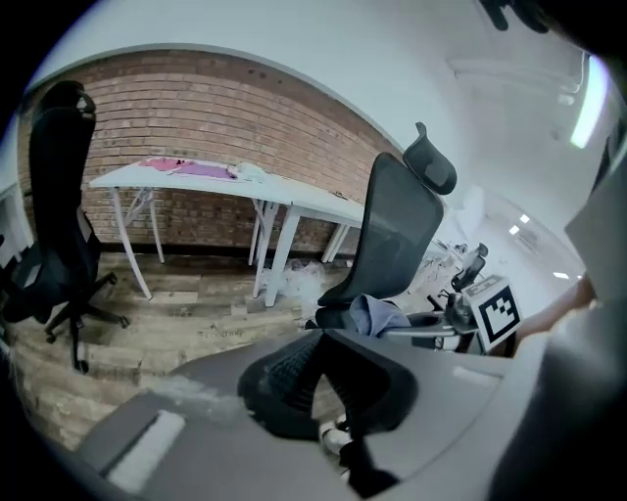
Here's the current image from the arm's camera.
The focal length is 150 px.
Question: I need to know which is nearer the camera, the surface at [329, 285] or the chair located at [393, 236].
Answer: The chair located at [393, 236]

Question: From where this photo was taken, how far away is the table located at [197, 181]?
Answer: ~38.9 centimetres

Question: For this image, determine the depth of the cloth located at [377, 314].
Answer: ~19.2 centimetres

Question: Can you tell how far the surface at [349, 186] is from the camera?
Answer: ~125.9 centimetres

